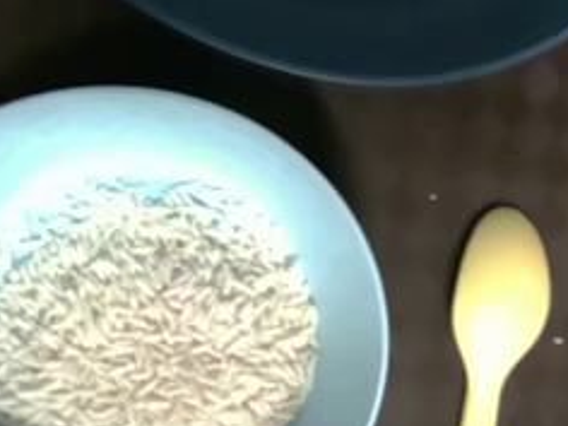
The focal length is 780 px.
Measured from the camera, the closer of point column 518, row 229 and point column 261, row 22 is point column 261, row 22.
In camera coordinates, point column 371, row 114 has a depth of 24.2 cm.
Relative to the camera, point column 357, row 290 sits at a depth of 20.4 cm.
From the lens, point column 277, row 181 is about 20.7 cm away.
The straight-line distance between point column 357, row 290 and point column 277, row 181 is 3.5 cm.
